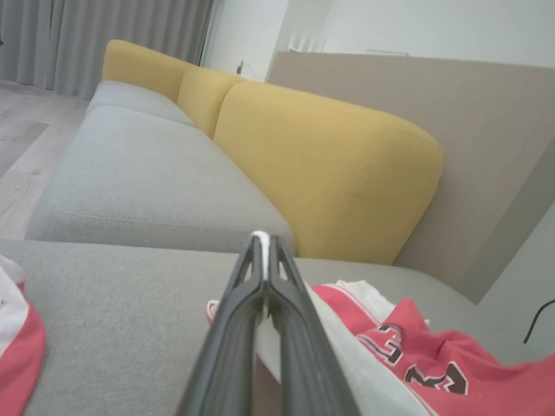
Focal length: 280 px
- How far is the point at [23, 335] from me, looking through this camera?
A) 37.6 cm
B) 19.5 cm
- B
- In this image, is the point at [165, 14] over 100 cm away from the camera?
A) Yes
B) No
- A
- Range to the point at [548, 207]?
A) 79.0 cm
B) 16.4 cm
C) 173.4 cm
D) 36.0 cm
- A
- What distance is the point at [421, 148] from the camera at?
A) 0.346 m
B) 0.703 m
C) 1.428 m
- B
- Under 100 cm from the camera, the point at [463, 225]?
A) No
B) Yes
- B
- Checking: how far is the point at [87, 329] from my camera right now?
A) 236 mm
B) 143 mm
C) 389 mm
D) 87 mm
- A
